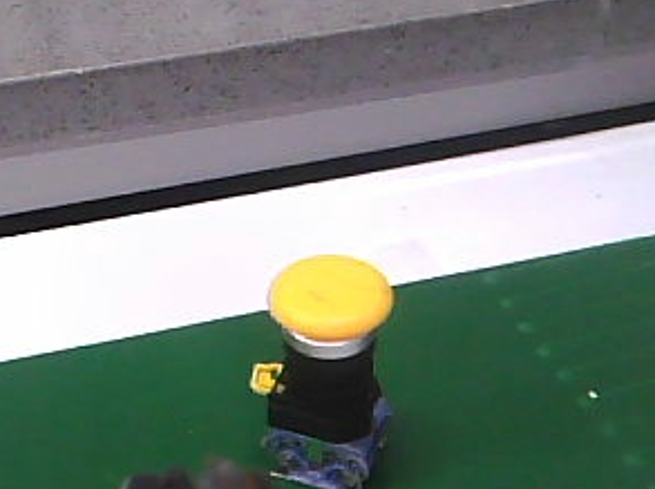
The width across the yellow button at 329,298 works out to 36 mm.
